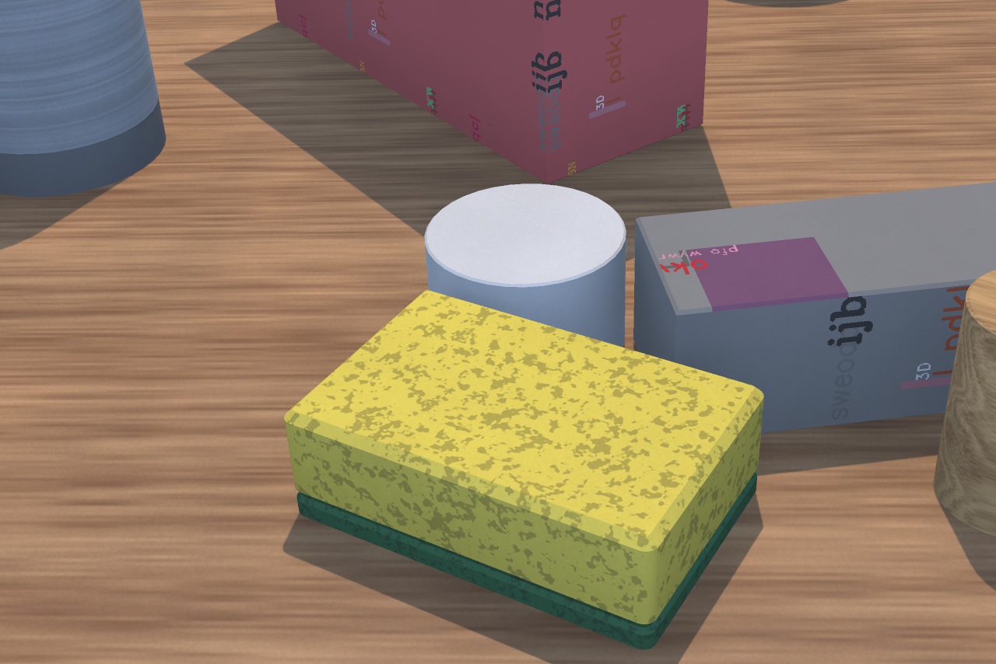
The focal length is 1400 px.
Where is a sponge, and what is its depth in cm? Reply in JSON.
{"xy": [531, 462], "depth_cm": 27.8}
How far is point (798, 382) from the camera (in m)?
0.32
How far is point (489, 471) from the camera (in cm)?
27.6
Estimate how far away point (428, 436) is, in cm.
28.6
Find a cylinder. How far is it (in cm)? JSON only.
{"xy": [534, 256], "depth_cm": 33.6}
